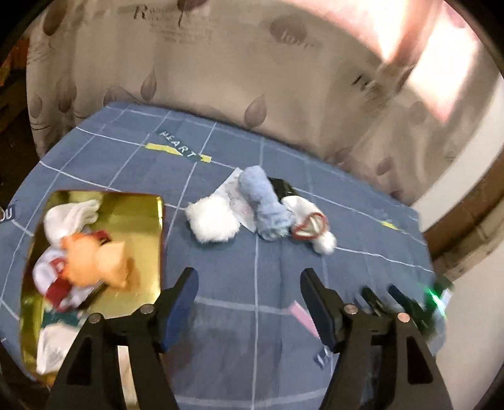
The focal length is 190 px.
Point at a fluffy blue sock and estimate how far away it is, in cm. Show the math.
Position in the image: (273, 218)
Opposite edges: (250, 166), (281, 237)
Size in the image = sqrt((281 - 250)**2 + (237 - 166)**2) = 77 px
Physical size ~ 11.5 cm
Distance = focal length * physical size / size in the image = 190 * 11.5 / 77 = 28.4 cm
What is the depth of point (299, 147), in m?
0.49
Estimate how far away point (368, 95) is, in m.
0.33
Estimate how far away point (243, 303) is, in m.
0.22
